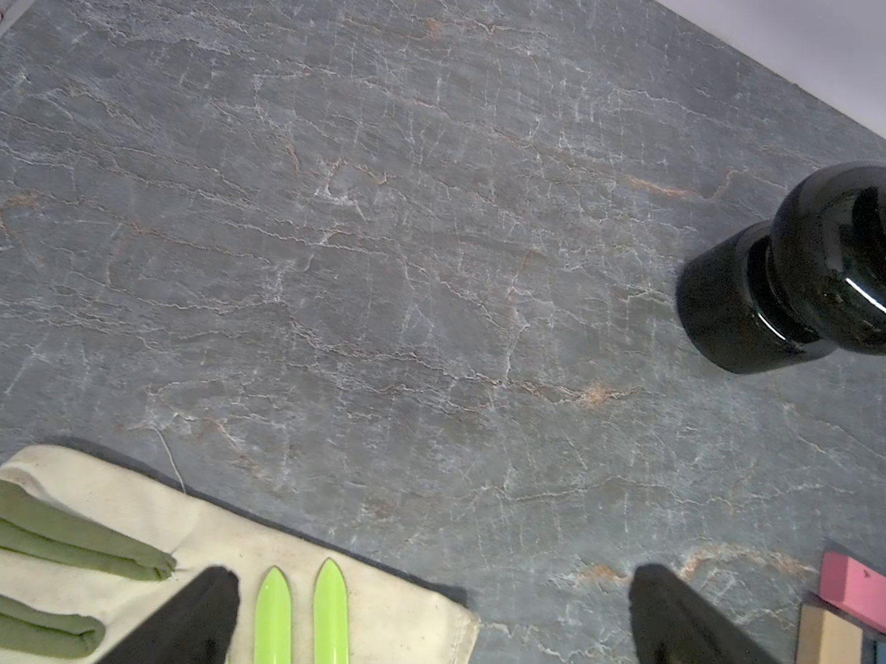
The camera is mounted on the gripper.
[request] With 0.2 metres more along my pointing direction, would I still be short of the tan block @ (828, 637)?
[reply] no
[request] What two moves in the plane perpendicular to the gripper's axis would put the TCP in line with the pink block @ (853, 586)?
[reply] right 0.267 metres; down 0.150 metres
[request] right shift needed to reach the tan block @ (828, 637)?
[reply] yes
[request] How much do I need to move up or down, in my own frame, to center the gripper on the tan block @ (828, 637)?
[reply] down 0.164 metres
